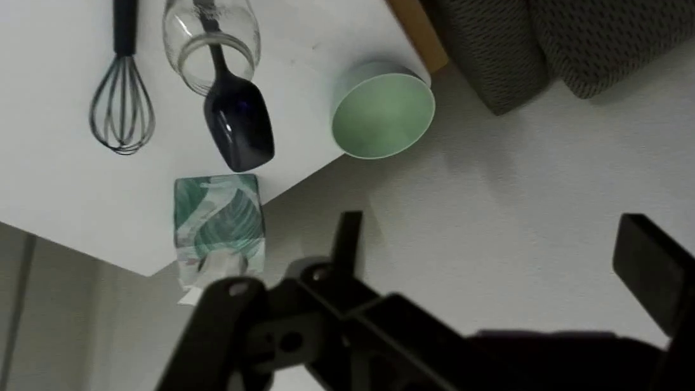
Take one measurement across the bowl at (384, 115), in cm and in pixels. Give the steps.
Physical size ≈ 14.9 cm
Edge pixels: (382, 158), (384, 58)
Apparent size = √((384 - 382)² + (158 - 58)²) = 100 px
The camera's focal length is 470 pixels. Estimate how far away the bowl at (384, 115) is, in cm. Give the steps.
Depth = focal length · physical size / apparent size = 470 · 14.9 / 100 = 70.0 cm
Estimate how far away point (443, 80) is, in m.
1.061
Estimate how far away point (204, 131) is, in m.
0.649
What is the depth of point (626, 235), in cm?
15.4
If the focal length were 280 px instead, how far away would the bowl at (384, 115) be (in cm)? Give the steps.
Depth = focal length · physical size / apparent size = 280 · 14.9 / 100 = 41.7 cm
